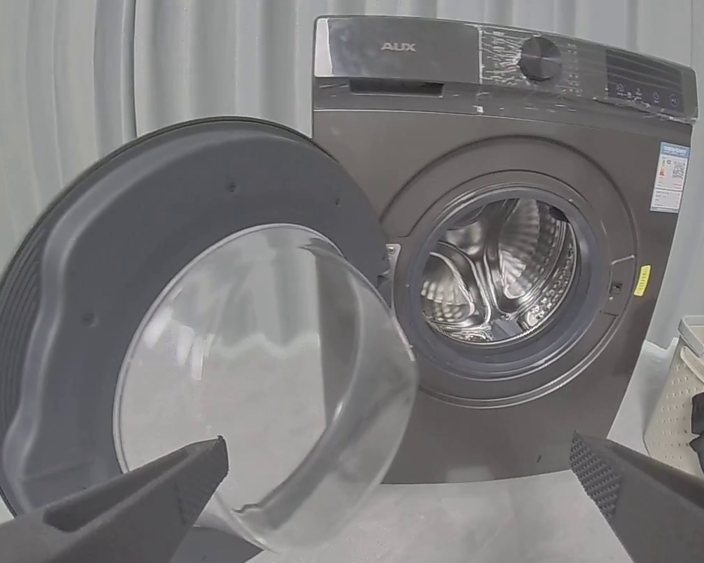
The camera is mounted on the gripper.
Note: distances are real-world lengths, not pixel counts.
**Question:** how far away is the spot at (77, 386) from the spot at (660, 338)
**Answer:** 155.3 centimeters

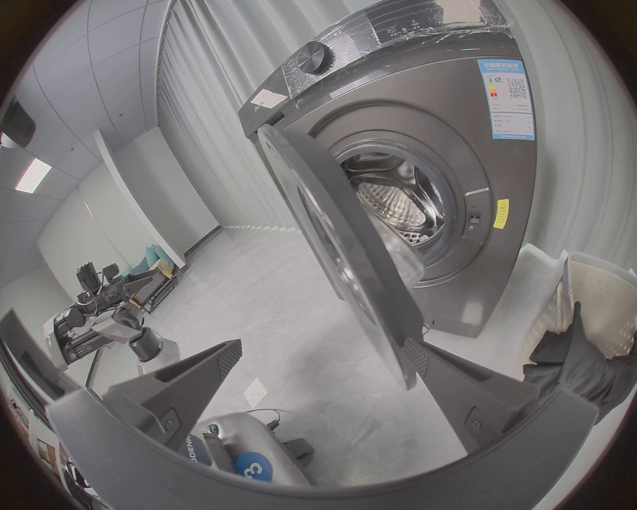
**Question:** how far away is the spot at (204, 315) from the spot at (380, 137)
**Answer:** 157.9 centimeters

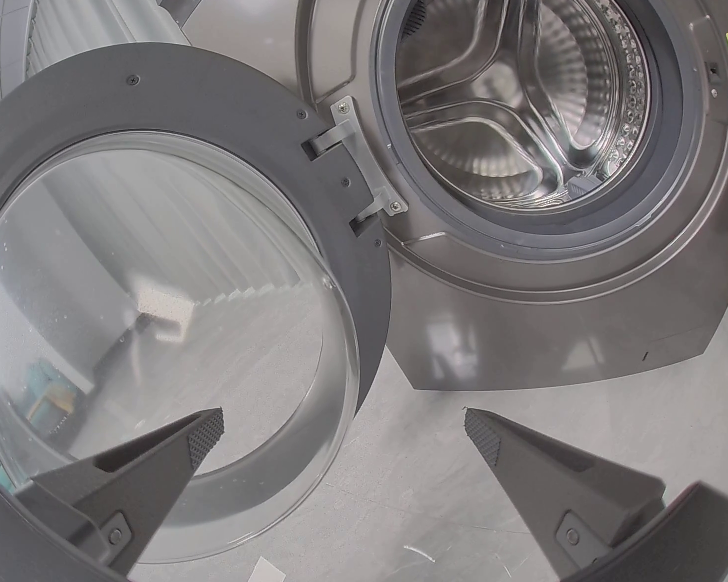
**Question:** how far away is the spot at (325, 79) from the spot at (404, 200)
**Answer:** 14.5 centimeters

